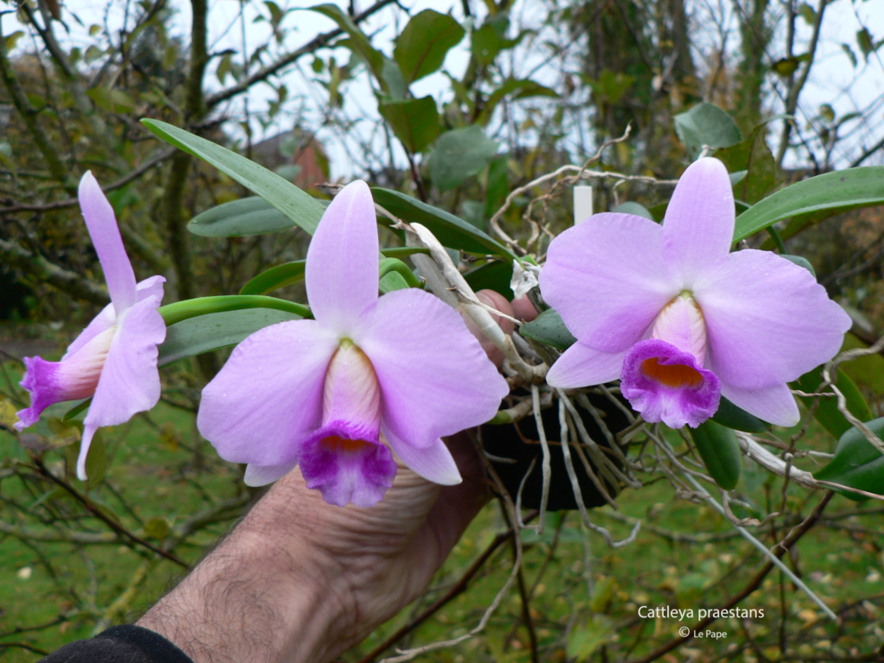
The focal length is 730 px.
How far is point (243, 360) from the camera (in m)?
0.224
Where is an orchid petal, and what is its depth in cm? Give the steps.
Pixel: (427, 369)
Endpoints: (382, 296), (466, 427)
Size in pixels = √((466 − 382)² + (427 − 296)²) = 156 px
Actual size ≈ 4.8 cm
Distance = focal length × actual size / size in pixels = 730 × 4.8 / 156 = 22.5 cm
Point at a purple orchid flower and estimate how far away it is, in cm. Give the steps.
Pixel: (350, 375)
Endpoints: (249, 483), (427, 293)
Size in pixels = √((427 − 249)² + (483 − 293)²) = 260 px
Actual size ≈ 8.2 cm
Distance = focal length × actual size / size in pixels = 730 × 8.2 / 260 = 23.0 cm
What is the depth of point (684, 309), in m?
0.237
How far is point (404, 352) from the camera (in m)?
0.228
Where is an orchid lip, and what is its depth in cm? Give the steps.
Pixel: (672, 374)
Endpoints: (641, 366), (702, 382)
Size in pixels = √((702 − 641)² + (382 − 366)²) = 63 px
Actual size ≈ 2.1 cm
Distance = focal length × actual size / size in pixels = 730 × 2.1 / 63 = 24.3 cm
